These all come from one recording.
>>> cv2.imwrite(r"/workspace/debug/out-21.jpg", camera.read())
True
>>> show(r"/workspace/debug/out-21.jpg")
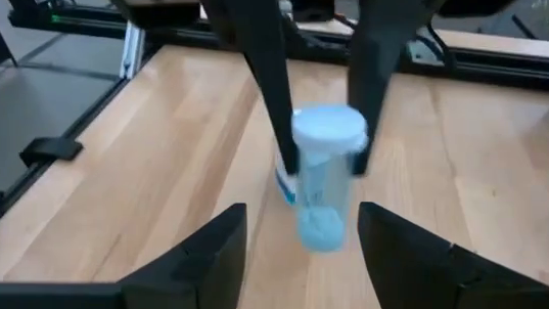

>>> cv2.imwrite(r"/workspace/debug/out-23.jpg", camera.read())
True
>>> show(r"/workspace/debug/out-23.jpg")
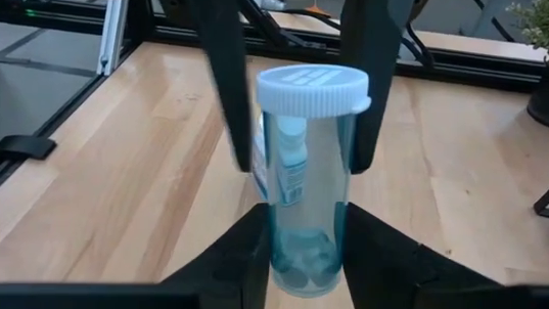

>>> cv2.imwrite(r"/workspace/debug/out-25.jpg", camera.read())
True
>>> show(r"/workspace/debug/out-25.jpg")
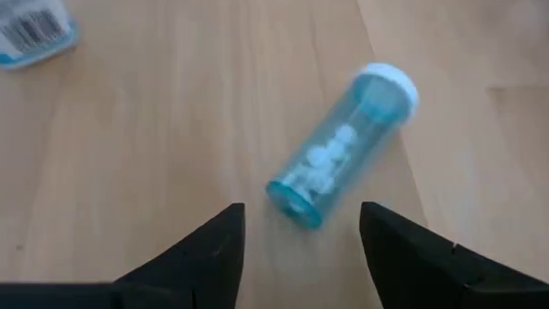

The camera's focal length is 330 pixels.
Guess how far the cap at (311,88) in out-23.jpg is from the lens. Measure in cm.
The camera is 6.9 cm from the cap at (311,88) in out-23.jpg.

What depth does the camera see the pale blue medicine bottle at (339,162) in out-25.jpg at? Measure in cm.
Approximately 11.4 cm.

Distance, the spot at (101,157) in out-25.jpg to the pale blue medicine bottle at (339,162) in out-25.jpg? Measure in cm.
8.9 cm or so.

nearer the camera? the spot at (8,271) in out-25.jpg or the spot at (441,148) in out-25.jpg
the spot at (8,271) in out-25.jpg

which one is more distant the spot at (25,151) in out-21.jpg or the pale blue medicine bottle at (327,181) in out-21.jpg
My answer is the spot at (25,151) in out-21.jpg.

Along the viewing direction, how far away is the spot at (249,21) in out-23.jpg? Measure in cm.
About 49.2 cm from the camera.

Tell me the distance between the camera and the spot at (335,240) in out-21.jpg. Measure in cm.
That's 14.0 cm.

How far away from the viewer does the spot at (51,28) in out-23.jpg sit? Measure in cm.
Looks like 55.6 cm.

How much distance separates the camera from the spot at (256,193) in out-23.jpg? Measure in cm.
It's roughly 32.3 cm from the lens.

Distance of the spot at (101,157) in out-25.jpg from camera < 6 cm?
nope

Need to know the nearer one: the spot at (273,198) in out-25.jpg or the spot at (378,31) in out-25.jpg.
The spot at (273,198) in out-25.jpg is nearer.

